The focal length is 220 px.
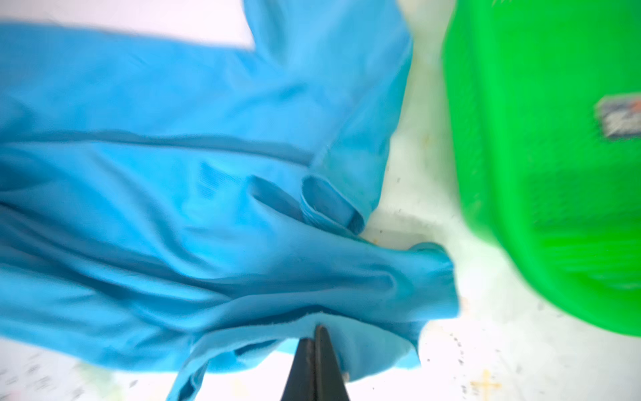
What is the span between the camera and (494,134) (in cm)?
11.4

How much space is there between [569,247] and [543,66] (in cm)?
15.3

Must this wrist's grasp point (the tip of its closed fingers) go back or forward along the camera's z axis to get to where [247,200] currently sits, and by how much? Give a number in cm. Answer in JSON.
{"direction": "forward", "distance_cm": 10.5}

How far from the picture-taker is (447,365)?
199 millimetres

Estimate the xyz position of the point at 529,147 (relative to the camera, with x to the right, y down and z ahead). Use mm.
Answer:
(194, -54, 202)

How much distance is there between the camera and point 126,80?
22.7 centimetres

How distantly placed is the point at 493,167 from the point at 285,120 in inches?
6.59

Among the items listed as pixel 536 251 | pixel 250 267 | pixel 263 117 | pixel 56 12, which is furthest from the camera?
pixel 56 12

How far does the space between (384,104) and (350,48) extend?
6.4 cm

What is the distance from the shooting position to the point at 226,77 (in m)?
0.220

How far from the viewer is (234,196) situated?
20.3 centimetres

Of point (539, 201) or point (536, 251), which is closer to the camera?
point (536, 251)

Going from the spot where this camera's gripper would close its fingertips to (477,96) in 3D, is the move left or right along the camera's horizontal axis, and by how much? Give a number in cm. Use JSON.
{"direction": "right", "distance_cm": 8.9}

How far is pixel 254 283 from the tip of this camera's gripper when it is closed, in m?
0.113

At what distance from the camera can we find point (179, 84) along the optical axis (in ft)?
0.733

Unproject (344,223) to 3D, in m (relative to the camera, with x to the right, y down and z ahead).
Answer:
(0.026, 0.009, 0.196)

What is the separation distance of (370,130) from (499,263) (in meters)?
0.161

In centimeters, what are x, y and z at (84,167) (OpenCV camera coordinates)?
(-21.7, -4.0, 21.2)

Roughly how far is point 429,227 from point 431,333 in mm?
88

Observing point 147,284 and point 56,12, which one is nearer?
point 147,284

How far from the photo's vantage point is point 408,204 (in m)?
0.209

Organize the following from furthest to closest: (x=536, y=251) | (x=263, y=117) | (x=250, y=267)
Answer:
(x=263, y=117) > (x=250, y=267) > (x=536, y=251)

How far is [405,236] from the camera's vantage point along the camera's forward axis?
0.208 m

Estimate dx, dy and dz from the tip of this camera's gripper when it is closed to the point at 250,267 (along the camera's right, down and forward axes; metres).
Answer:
(-0.055, -0.005, 0.100)

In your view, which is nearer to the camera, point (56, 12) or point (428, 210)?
point (428, 210)

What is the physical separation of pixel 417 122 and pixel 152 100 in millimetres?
261

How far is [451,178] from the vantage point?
0.209 m
